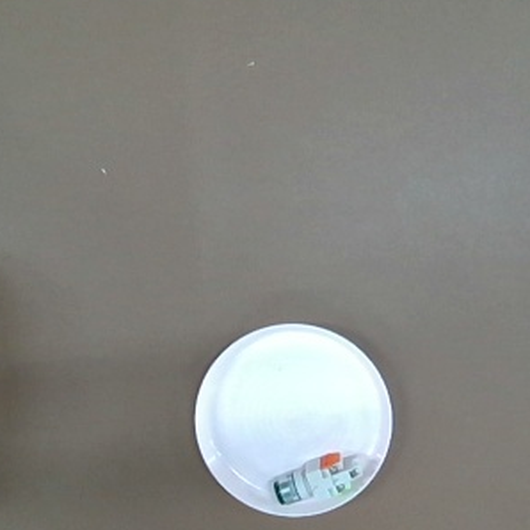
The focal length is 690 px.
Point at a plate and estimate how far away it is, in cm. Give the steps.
Location: (294, 395)
Endpoints: (196, 420), (392, 420)
Apparent span = 392 − 196 = 196 px
Real span ≈ 18.5 cm
Distance from the camera = focal length × real span / apparent span = 690 × 18.5 / 196 = 65.1 cm
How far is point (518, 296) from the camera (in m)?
0.642
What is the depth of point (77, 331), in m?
0.656
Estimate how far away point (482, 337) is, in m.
0.648
